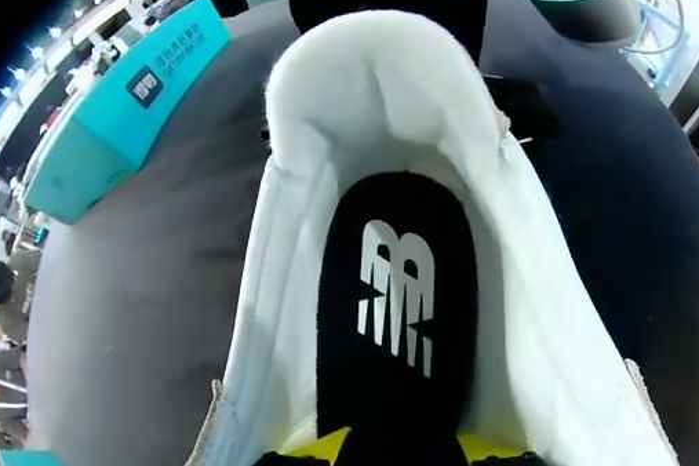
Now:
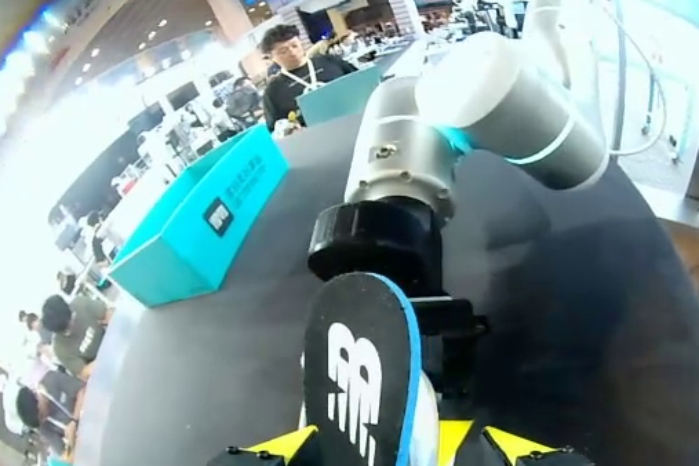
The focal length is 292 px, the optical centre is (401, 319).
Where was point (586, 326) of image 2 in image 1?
[624, 179]
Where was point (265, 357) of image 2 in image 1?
[195, 223]
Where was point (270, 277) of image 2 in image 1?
[205, 132]
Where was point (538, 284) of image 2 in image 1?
[564, 125]
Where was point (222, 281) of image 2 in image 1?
[146, 158]
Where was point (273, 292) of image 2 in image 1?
[208, 146]
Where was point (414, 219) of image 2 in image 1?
out of view
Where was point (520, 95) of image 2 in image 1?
out of view
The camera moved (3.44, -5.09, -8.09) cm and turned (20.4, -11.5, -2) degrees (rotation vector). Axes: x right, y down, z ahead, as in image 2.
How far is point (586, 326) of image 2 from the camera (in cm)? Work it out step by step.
Match in image 1: (624, 179)
Lens distortion: too large to triangulate
Depth by eye: about 22.3 cm
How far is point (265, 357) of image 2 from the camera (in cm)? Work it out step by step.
Match in image 1: (195, 223)
Lens distortion: too large to triangulate
Depth by eye: about 30.1 cm
